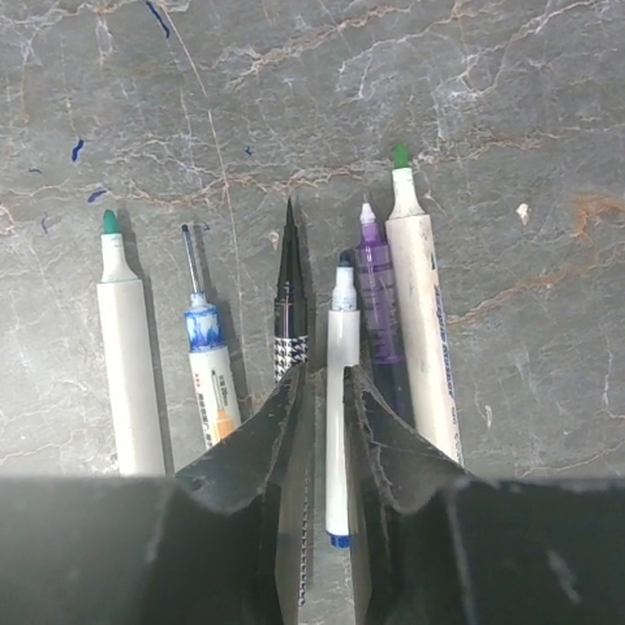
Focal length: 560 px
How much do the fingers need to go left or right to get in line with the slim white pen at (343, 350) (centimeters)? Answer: My estimate is 0.5 centimetres right.
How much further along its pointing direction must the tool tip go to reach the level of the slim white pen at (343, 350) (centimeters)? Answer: 1.2 centimetres more.
